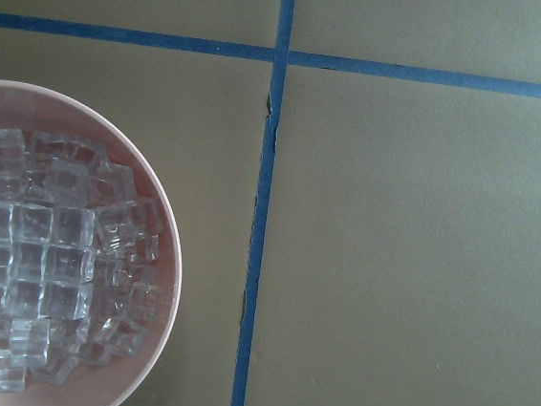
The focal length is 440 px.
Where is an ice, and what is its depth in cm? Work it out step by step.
Location: (1, 376)
Edges: (3, 349), (3, 392)
Size in the image = 392 - 349 = 43 px
Real size ≈ 2.7 cm
Depth = focal length · real size / size in the image = 440 · 2.7 / 43 = 27.6 cm
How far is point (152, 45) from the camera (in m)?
0.33
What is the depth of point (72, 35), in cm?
32.6
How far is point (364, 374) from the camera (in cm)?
34.4
